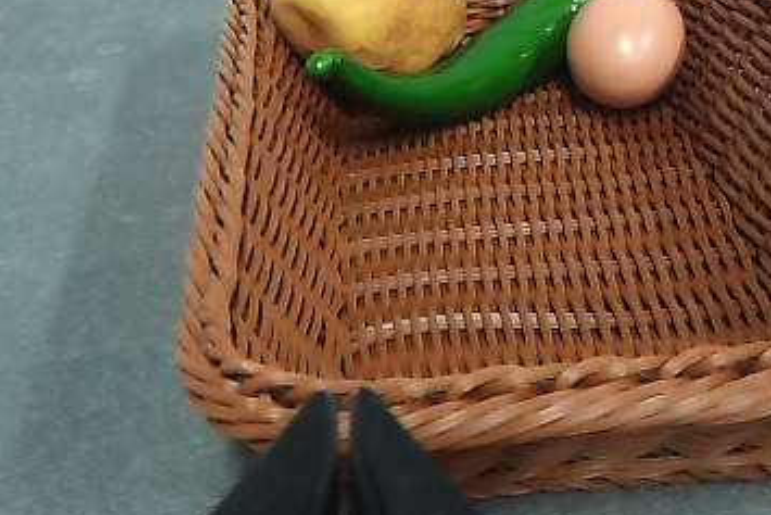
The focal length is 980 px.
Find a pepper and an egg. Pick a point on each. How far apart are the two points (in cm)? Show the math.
Pepper: at (517, 51), depth ≈ 38.0 cm
Egg: at (624, 44), depth ≈ 35.7 cm
Offset in the image plane ≈ 3.4 cm
Depth offset = 38.0 − 35.7 = 2.3 cm
Straight-line distance = √(offset in the image plane² + depth offset²) = √(3.4² + 2.3²) = 4.1 cm
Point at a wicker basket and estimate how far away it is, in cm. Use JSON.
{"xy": [735, 277], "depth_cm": 29.7}
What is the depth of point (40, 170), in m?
0.407
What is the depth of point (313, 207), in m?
0.324
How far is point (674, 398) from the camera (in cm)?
19.4
